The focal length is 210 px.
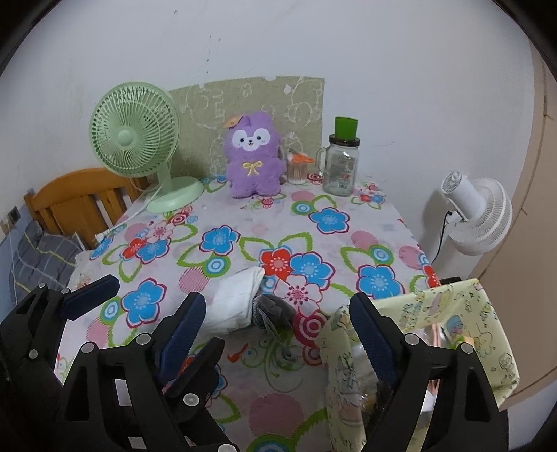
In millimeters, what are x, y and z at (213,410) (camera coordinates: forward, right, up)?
(170, -69, -188)

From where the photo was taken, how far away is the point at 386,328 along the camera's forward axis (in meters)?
0.08

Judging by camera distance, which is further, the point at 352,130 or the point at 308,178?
the point at 308,178

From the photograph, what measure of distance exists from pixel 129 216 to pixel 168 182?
139 mm

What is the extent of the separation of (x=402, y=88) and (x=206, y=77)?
1.761 feet

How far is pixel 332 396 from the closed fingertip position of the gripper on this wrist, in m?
0.11

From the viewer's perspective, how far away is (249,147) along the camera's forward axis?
456mm

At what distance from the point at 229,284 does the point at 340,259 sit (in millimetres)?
181

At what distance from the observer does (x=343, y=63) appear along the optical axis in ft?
1.29

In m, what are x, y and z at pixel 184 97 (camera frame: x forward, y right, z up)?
(0.450, -0.249, 0.380)

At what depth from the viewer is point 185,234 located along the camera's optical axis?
0.40m

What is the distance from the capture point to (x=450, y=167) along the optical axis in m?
0.55

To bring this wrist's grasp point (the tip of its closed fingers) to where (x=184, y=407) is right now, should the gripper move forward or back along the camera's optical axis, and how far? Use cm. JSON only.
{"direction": "back", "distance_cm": 6.9}

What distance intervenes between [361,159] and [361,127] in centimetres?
9.9

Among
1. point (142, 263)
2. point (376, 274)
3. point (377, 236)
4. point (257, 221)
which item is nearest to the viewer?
point (376, 274)

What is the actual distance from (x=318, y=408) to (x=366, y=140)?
625mm

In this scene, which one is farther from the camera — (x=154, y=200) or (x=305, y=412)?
(x=154, y=200)

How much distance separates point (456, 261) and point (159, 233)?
135.5 cm

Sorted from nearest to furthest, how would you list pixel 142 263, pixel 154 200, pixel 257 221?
1. pixel 142 263
2. pixel 257 221
3. pixel 154 200

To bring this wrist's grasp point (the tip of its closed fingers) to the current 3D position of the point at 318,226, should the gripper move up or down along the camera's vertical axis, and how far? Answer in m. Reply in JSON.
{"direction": "up", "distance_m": 0.059}

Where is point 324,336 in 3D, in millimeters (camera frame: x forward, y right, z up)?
(189, 46, -95)

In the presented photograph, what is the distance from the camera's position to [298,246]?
36.7 cm

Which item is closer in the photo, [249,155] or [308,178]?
[249,155]

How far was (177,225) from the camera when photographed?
1.400 feet

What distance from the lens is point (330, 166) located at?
45.8 cm

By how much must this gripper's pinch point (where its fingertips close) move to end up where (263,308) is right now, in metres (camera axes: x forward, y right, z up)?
(0.097, -0.016, -0.041)

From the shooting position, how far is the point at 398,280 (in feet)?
0.98
